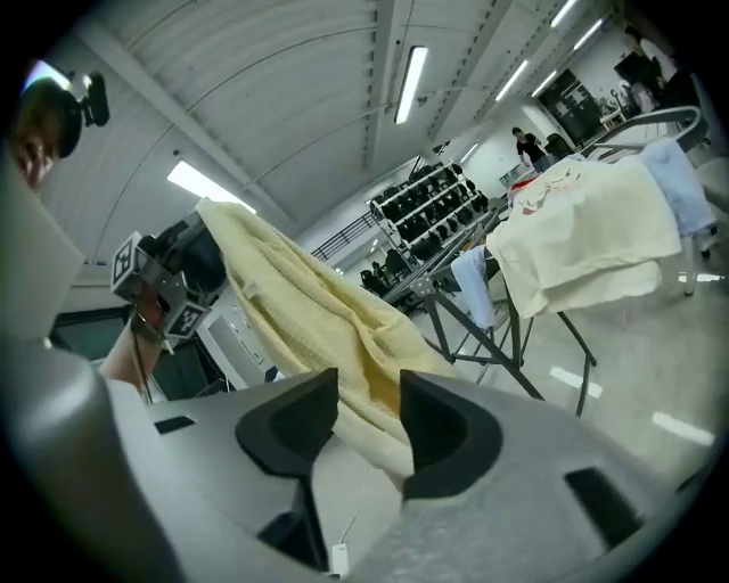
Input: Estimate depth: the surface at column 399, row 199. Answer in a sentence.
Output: The depth of the surface at column 399, row 199 is 2.84 meters.
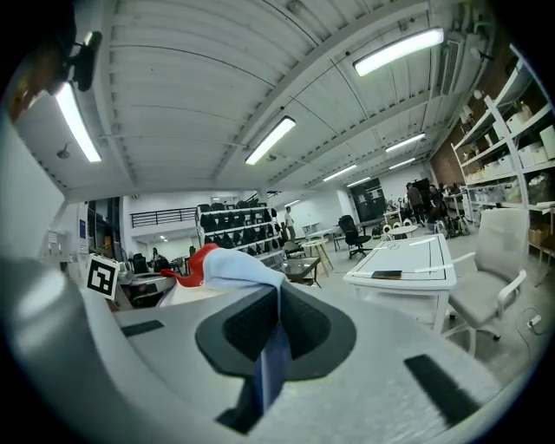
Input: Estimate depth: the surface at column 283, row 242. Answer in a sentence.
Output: The depth of the surface at column 283, row 242 is 3.71 meters.
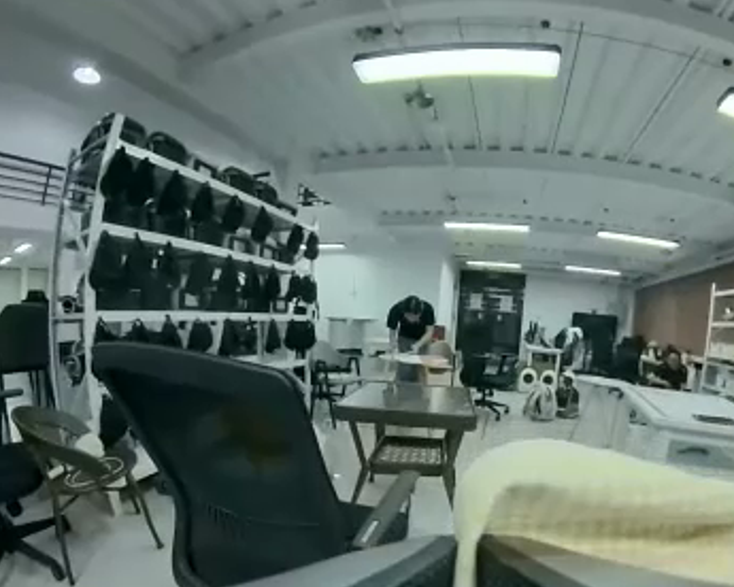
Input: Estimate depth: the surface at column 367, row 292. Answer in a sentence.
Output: The depth of the surface at column 367, row 292 is 5.22 meters.
